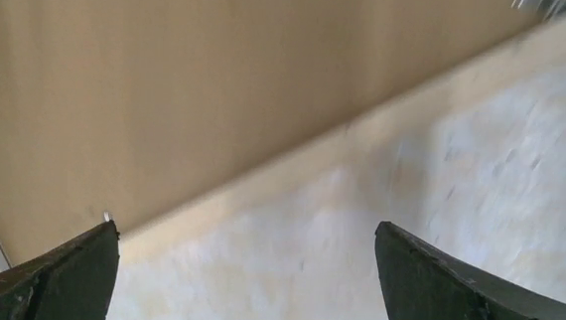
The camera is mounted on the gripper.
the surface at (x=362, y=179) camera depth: 21.0 cm.
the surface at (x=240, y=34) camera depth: 21.6 cm.
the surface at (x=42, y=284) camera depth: 8.9 cm.
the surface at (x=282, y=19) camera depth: 20.9 cm.
